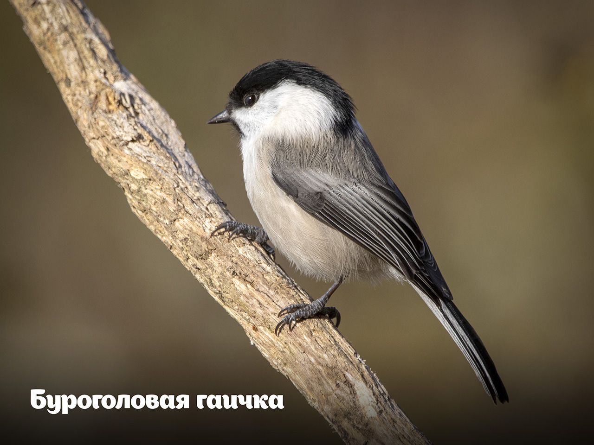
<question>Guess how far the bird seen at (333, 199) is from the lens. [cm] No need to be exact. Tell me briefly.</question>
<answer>The camera is 17 cm from the bird seen at (333, 199).</answer>
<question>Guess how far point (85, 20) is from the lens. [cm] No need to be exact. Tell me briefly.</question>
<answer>The camera is 16 cm from point (85, 20).</answer>
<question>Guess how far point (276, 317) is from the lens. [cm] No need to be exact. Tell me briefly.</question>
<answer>The camera is 16 cm from point (276, 317).</answer>
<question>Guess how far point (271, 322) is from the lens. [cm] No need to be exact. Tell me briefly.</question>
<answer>The camera is 16 cm from point (271, 322).</answer>
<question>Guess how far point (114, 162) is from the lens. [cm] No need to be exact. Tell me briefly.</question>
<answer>The camera is 16 cm from point (114, 162).</answer>
